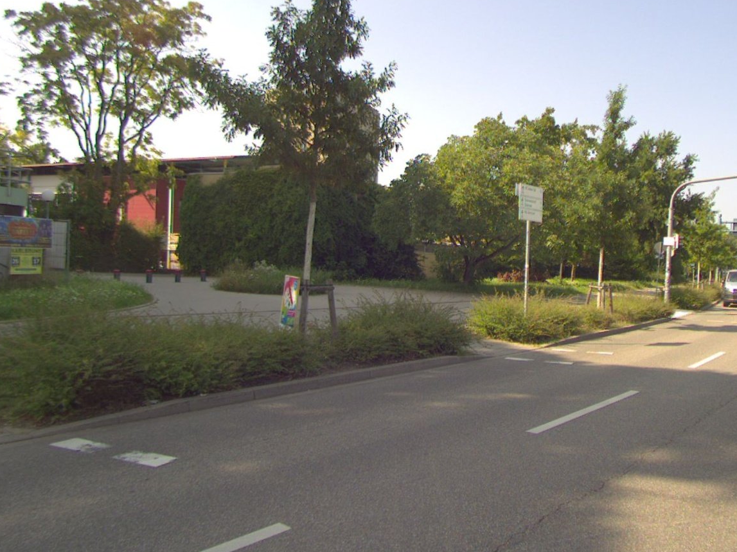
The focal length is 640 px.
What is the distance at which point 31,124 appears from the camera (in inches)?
1411

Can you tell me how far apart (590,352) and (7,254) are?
1361cm

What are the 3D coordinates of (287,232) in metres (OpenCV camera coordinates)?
(-4.13, -2.15, 33.04)

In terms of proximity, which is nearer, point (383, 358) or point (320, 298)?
point (383, 358)

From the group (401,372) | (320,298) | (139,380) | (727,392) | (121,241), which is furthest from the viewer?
(121,241)

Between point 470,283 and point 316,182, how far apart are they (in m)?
22.5

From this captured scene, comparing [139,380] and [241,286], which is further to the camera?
[241,286]

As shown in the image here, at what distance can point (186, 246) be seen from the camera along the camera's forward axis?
3565cm

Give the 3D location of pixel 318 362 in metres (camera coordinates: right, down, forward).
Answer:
(-0.67, 1.14, 8.78)

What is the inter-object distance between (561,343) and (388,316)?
505 centimetres

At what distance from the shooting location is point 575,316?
48.7 ft

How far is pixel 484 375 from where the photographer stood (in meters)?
9.11

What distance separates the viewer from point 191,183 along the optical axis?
36.2 metres

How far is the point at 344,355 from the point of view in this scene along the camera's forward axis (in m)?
9.39

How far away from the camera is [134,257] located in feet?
138

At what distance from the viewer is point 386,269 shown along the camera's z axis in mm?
38441

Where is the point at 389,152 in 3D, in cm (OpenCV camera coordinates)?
(31, -172, 923)

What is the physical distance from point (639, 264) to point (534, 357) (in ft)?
216

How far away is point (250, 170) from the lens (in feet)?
31.9

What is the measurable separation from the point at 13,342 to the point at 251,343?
2.51 m

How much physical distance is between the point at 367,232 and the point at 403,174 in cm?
773

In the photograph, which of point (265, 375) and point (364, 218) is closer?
point (265, 375)

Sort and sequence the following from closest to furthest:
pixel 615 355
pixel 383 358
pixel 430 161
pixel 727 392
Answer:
pixel 727 392 < pixel 383 358 < pixel 615 355 < pixel 430 161
